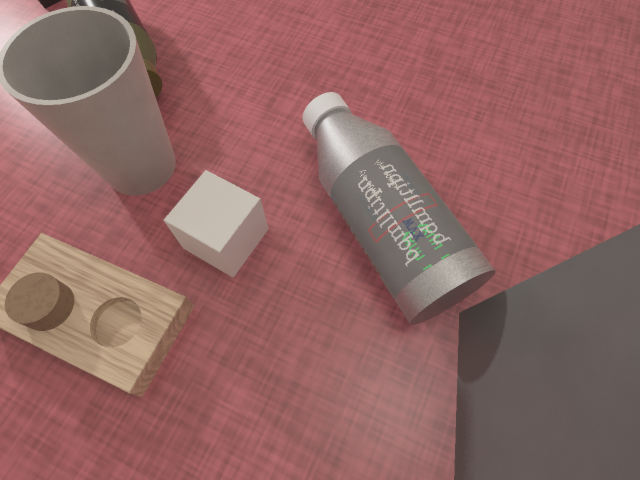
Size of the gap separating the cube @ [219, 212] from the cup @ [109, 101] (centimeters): 4 cm
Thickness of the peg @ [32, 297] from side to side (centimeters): 3 cm
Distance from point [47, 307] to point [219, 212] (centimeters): 10 cm
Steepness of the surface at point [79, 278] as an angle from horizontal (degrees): 0 deg
